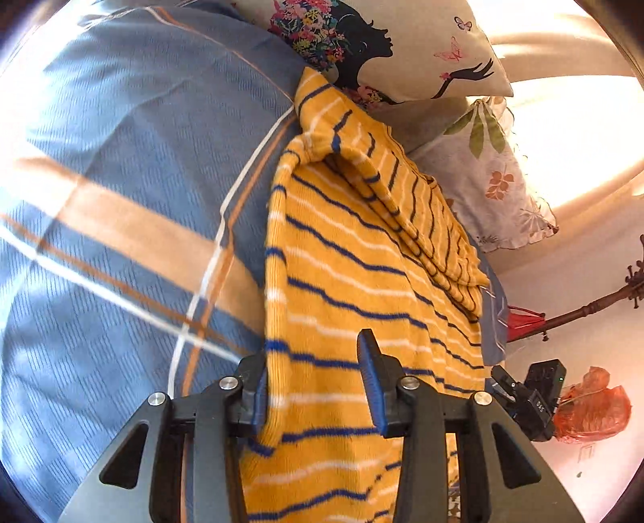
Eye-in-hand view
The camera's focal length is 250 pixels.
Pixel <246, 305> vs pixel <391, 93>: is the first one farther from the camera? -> nope
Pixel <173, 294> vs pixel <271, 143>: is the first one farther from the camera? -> nope
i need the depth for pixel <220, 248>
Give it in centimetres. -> around 11.5 centimeters
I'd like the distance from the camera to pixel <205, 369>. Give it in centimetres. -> around 9.6 centimeters
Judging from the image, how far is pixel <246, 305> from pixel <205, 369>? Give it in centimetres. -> around 3.7 centimeters
